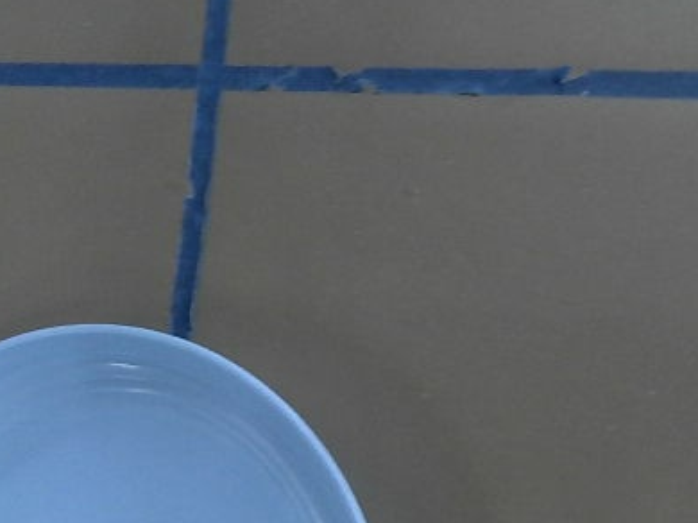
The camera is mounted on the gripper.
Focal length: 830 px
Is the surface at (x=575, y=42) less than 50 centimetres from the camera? Yes
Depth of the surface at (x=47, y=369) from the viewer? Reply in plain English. Looks like 29.0 centimetres.
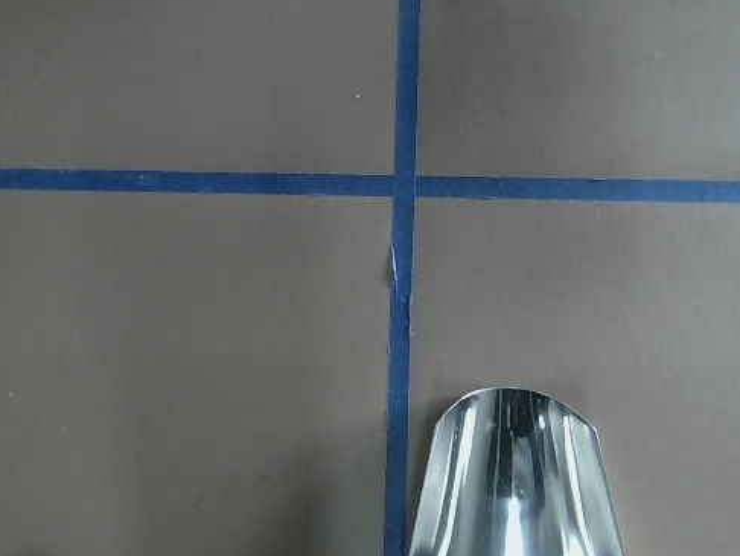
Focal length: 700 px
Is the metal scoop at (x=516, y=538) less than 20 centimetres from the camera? No
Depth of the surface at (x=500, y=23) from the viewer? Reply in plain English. Looks like 32.6 centimetres.
